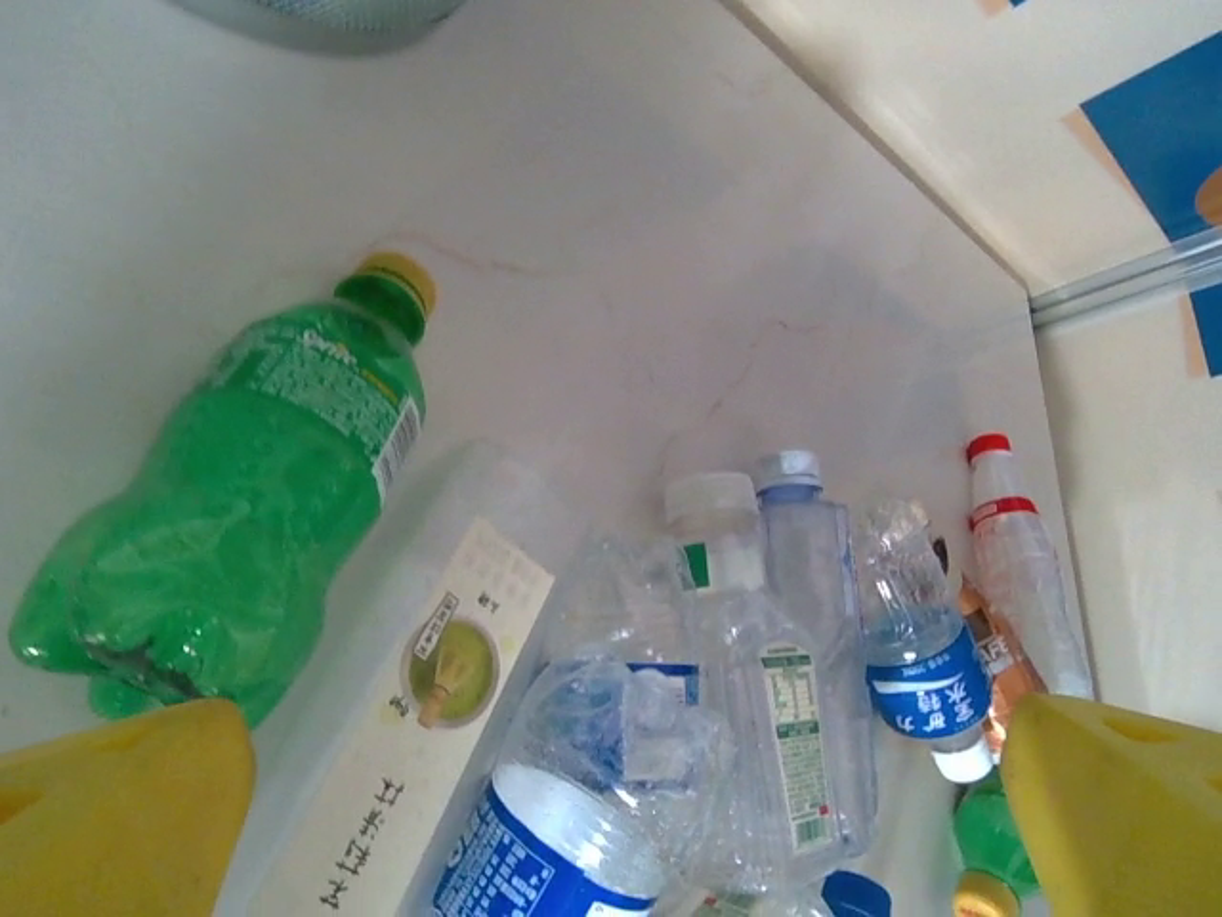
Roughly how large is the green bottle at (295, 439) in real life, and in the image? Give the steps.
Actual size ≈ 16.3 cm
Endpoints: (102, 716), (418, 264)
Size in pixels = √((418 − 102)² + (716 − 264)²) = 552 px
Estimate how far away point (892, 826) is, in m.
0.418
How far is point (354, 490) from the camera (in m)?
0.194
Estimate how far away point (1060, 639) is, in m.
0.495
